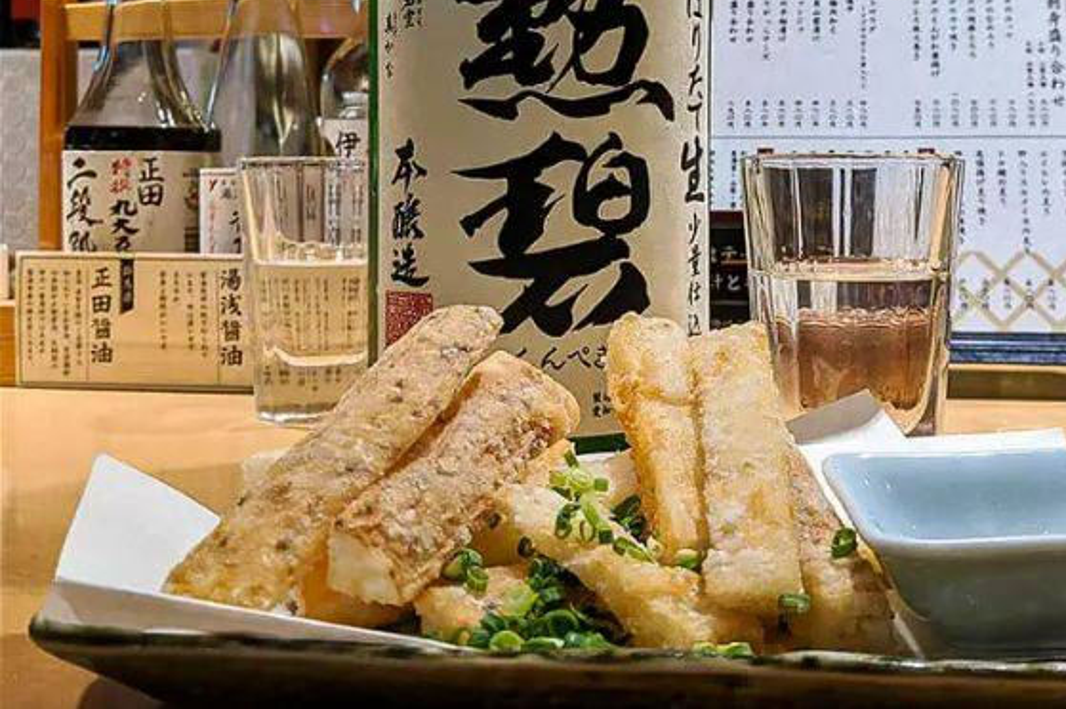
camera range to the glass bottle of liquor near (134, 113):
32.0 inches
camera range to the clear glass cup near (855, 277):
25.7 inches
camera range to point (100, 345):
30.9 inches
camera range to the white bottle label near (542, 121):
22.9 inches
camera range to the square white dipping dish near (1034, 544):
16.8 inches
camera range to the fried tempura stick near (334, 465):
18.0 inches
